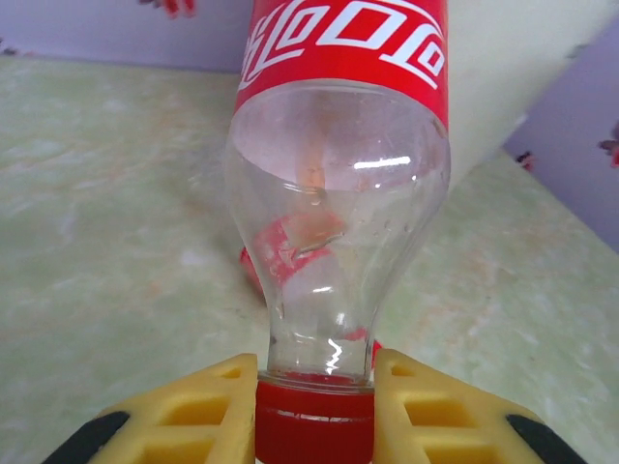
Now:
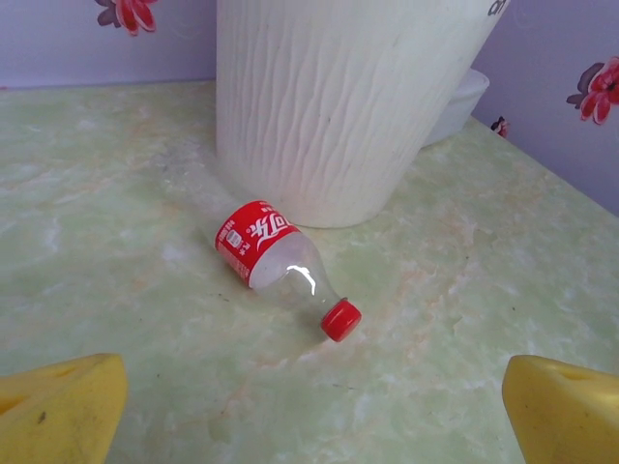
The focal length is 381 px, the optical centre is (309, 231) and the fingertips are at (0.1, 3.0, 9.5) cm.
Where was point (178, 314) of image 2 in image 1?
[193, 327]
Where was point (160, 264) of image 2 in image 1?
[177, 269]
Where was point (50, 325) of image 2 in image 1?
[56, 325]
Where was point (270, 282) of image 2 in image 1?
[292, 299]
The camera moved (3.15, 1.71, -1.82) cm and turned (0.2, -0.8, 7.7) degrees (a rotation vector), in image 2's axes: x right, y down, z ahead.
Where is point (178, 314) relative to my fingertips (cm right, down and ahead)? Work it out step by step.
Same point in image 1: (193, 327)
Lens distortion: small
Corrected for the turn = (193, 327) rotated by (-0.2, 0.8, -7.7) degrees = (213, 342)
Shift in x = 213 − 178 = 35 px
Pixels from centre = 213 − 309 = -96 px
Depth = (focal length × move right − pixels from centre × move ahead) / shift = (381 × 3.15 − (-96) × (-1.82)) / 35 = (1200.15 − 174.72) / 35 = 1025.43 / 35 = 29.3 cm
Right of the camera = (x − centre x) × depth / focal length = (178 − 309) × 29.3 / 381 = -10.1 cm
Down from the camera = (y − centre y) × depth / focal length = (314 − 231) × 29.3 / 381 = 6.4 cm
From the fingertips = (right, down, depth) − fingertips = (-10.1, 6.4, 29.3) − (0.1, 3.0, 9.5) = (-10.2, 3.4, 19.8) cm
Between the fingers? no
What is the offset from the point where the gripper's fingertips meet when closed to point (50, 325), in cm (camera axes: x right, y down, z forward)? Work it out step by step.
Same point in image 1: (56, 325)
Lens distortion: small
Corrected for the turn = (56, 325) rotated by (-0.2, 0.8, -7.7) degrees = (78, 358)
Shift in y = 358 − 325 = 33 px
Pixels from centre = 358 − 231 = 127 px
Depth = (focal length × move down − pixels from centre × move ahead) / shift = (381 × 1.71 − 127 × (-1.82)) / 33 = (651.51 − (-231.14)) / 33 = 882.65 / 33 = 26.7 cm
Right of the camera ≈ -18.3 cm
Down from the camera ≈ 6.7 cm
From the fingertips = (right, down, depth) − fingertips = (-18.3, 6.7, 26.7) − (0.1, 3.0, 9.5) = (-18.4, 3.7, 17.2) cm
Between the fingers? no
